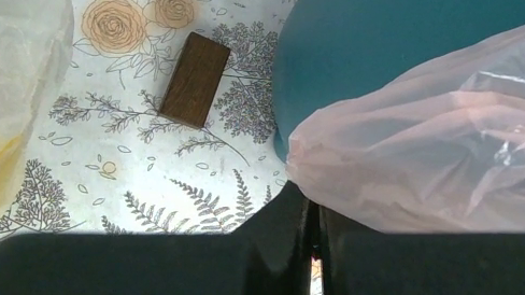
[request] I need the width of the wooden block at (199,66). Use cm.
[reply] ~2.9 cm.
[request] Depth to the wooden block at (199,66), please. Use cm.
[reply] ~31.1 cm.
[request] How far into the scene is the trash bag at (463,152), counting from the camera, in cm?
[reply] ~10.1 cm.
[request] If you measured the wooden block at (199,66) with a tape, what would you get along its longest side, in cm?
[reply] ~5.8 cm.
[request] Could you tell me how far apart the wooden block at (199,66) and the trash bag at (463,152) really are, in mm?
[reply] ~241 mm.
